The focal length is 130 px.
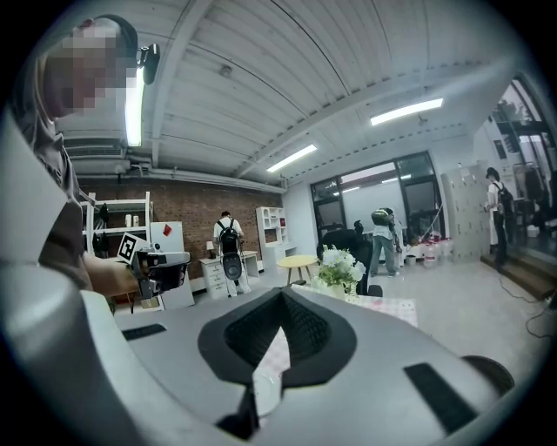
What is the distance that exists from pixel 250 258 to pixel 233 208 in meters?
1.356

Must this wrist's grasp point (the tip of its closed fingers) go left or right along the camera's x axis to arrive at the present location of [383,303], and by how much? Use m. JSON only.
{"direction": "right", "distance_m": 0.481}

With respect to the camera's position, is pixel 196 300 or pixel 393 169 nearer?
pixel 196 300

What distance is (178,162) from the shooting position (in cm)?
229.8

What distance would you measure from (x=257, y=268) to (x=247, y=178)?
2.628 metres

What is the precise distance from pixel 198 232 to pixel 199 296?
4.539 ft

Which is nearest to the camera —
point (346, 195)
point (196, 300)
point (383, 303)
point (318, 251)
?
point (383, 303)

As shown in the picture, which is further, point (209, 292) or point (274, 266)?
point (274, 266)

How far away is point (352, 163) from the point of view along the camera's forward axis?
3.205 meters

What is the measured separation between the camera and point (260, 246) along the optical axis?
3.748m

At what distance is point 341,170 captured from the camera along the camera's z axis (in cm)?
342.0

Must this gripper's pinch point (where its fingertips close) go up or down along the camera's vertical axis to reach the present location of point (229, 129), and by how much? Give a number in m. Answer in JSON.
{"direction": "up", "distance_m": 1.619}

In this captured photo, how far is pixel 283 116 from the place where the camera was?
1.729 m

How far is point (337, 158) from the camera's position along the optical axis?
3257mm

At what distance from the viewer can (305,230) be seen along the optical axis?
4.117 meters

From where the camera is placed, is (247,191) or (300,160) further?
(247,191)

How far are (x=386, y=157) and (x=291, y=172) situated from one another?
2.695 meters

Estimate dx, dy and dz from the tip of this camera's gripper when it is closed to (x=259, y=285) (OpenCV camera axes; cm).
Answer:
(-45.2, 128.2, 257.4)

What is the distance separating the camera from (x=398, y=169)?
248.6 centimetres

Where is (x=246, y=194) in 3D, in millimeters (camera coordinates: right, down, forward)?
(-984, -838, 3664)

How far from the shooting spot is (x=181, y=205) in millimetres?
2417

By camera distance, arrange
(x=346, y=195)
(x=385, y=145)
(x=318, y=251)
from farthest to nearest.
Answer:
(x=346, y=195)
(x=385, y=145)
(x=318, y=251)

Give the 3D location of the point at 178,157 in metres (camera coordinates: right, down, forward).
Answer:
(-2.098, -1.369, 2.130)

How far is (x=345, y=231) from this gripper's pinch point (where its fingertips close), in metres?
1.160

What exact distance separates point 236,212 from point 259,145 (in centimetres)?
178.8

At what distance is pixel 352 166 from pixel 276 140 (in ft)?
7.492

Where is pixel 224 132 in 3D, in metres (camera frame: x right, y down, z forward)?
(-0.952, -1.549, 1.877)
